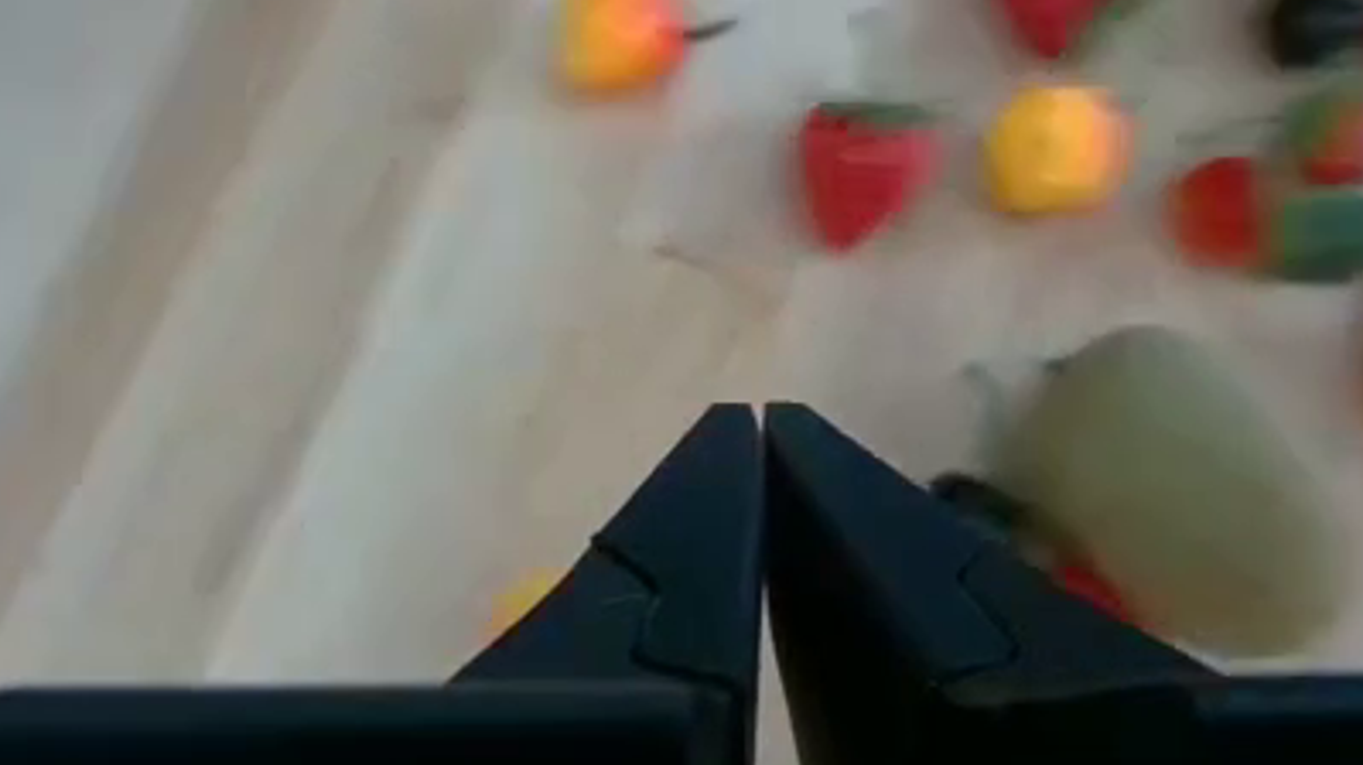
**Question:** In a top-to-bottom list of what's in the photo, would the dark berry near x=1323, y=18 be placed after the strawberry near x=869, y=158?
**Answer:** no

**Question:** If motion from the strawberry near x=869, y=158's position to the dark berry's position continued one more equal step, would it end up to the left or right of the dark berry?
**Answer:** right

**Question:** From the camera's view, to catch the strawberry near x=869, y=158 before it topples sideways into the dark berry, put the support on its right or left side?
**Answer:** right

